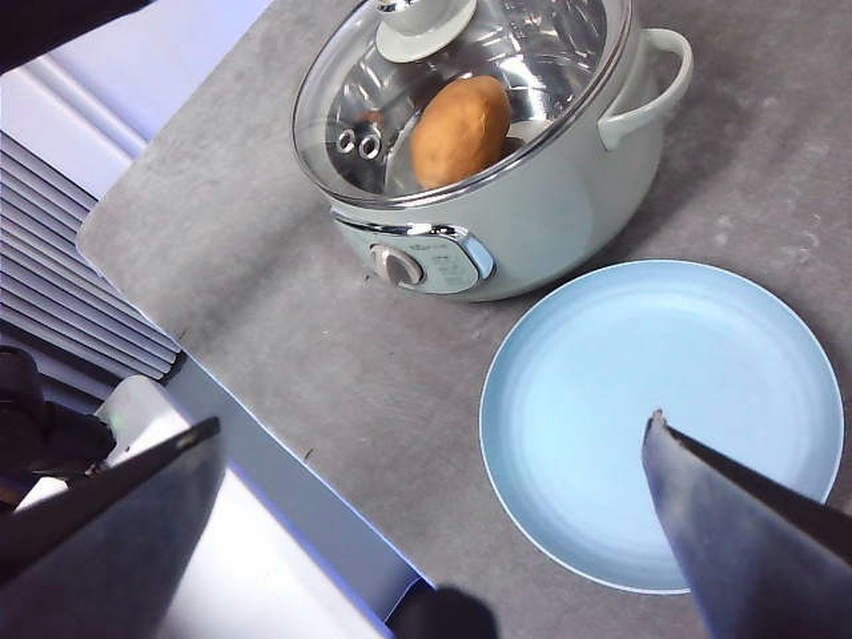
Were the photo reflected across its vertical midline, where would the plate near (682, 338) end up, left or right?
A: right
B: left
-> B: left
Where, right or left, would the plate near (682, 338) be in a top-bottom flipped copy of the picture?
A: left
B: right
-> B: right
